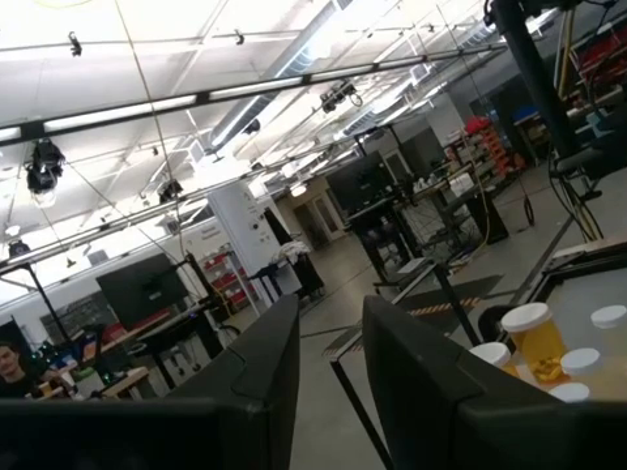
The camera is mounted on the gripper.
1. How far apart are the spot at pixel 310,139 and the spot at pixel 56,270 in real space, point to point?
3.20 m
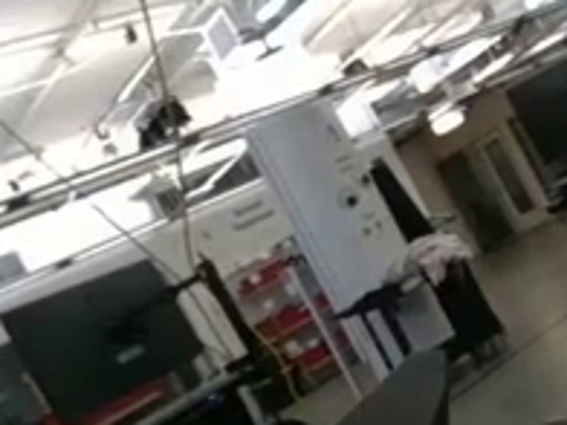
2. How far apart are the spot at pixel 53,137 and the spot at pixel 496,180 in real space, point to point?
2.50 m
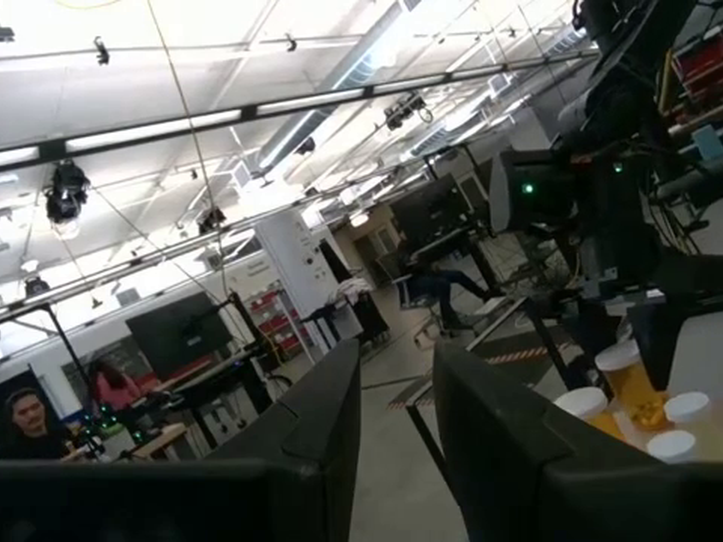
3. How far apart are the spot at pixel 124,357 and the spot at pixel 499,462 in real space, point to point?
4.64 m
